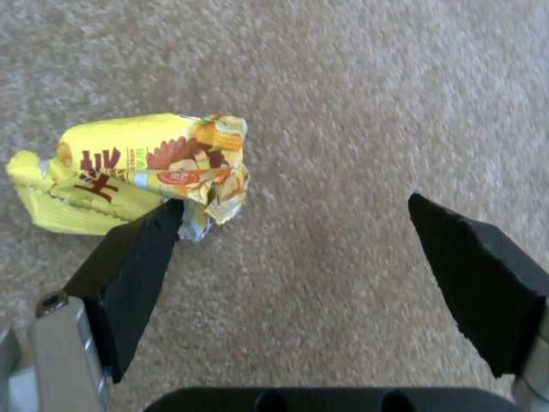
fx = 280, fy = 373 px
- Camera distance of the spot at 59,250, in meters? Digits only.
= 0.136
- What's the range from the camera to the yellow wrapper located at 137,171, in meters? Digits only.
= 0.123
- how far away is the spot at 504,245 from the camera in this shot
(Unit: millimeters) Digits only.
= 85
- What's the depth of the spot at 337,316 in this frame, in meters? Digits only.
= 0.155
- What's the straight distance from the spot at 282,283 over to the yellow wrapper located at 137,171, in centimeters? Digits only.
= 8.4
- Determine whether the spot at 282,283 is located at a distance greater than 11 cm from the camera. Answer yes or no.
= Yes
